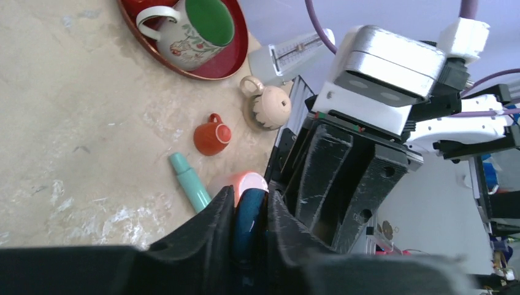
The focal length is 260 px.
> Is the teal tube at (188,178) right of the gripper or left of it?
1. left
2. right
1.
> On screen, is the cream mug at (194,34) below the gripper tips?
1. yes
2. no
2.
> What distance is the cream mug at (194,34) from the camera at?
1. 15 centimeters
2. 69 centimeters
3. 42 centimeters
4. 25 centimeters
3.
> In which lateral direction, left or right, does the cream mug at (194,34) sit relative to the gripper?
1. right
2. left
2.
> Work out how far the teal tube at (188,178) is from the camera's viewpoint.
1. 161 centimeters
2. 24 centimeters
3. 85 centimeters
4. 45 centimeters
4.
